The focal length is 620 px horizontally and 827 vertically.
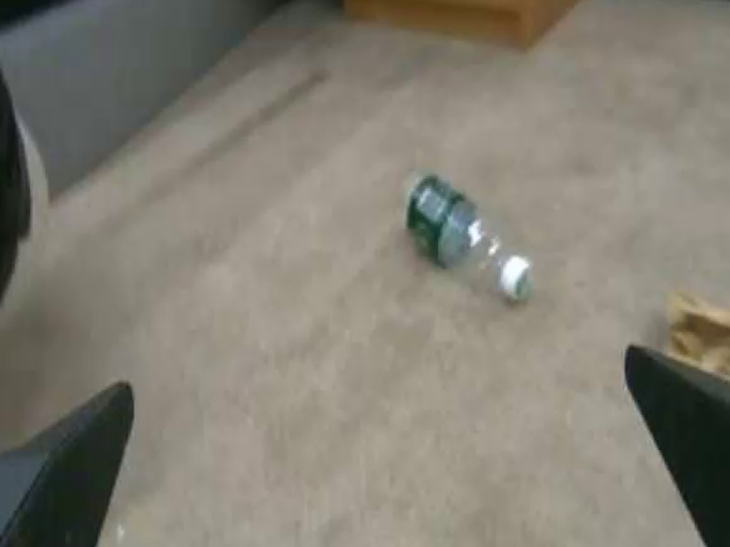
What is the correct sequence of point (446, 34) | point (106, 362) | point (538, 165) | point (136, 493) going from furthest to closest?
point (446, 34)
point (538, 165)
point (106, 362)
point (136, 493)

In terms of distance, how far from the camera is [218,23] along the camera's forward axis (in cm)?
120.7

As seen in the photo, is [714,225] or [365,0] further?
[365,0]

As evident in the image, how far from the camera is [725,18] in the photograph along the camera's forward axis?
3.807 feet

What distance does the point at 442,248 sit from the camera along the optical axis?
2.271 ft

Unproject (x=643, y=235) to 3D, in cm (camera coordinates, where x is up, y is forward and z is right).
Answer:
(3.1, 72.9, 31.6)

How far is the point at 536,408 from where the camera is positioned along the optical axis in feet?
1.841

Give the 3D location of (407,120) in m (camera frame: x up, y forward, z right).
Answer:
(0.179, 0.991, 0.063)

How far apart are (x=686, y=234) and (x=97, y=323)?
67.1 cm

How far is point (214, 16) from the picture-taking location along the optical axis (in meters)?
1.192

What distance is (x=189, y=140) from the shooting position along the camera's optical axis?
3.304 ft

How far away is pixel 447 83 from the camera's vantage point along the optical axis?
1068mm

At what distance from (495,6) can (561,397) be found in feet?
2.388

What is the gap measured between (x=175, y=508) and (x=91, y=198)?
514 mm

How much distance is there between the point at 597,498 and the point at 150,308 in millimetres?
491

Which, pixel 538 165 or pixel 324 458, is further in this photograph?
pixel 538 165

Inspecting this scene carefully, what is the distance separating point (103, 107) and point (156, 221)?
232 mm

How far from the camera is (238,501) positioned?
1.680 ft

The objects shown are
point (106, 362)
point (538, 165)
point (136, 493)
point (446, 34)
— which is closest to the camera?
point (136, 493)

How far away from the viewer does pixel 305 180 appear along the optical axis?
884 mm

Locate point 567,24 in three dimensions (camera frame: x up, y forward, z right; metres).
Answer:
(0.350, 1.207, 0.376)

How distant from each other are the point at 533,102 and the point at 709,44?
33.6cm

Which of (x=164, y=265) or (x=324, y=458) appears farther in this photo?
(x=164, y=265)
